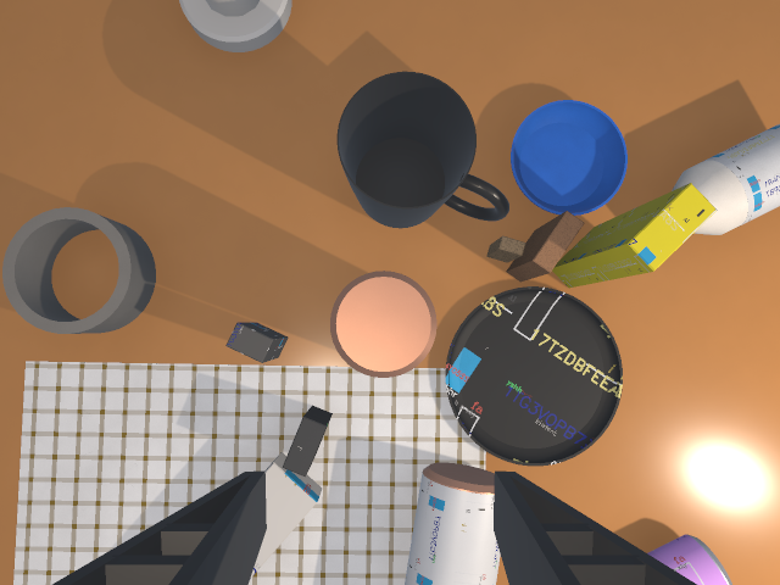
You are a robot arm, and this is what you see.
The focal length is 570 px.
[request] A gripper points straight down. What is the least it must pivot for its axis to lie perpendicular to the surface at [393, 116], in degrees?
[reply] 86
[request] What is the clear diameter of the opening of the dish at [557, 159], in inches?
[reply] 3.5
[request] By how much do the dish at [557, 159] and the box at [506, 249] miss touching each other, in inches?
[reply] 1.5
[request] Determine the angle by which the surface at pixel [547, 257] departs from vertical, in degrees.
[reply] 90
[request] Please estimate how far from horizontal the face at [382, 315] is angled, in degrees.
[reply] 0
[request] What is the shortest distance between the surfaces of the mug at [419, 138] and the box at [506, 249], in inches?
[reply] 0.5
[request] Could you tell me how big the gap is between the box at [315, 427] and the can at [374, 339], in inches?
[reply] 1.9
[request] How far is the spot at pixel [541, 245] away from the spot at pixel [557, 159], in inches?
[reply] 4.6
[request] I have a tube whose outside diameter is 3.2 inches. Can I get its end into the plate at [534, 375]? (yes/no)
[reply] yes
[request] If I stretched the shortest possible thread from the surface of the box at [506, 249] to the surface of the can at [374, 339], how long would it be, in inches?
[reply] 2.8
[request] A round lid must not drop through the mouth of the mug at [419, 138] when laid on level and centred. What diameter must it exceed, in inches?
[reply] 3.4
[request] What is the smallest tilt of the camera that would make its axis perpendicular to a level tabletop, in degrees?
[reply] 4
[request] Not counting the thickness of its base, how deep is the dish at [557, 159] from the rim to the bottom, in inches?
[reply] 0.7
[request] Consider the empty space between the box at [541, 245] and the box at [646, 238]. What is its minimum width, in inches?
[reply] 0.6
